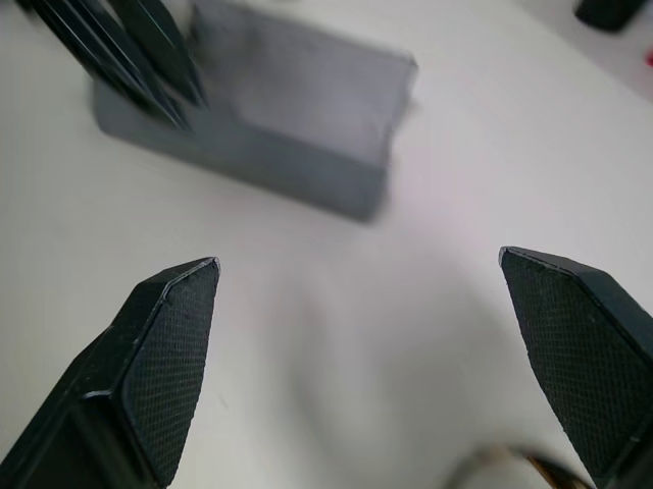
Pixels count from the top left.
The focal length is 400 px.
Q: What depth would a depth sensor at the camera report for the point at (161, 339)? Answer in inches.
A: Somewhere near 2.6 inches.
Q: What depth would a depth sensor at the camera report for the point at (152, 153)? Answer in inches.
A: Somewhere near 8.4 inches.
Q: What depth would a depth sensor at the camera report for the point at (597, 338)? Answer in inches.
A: Somewhere near 2.6 inches.
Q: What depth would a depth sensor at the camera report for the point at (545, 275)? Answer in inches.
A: Somewhere near 3.2 inches.
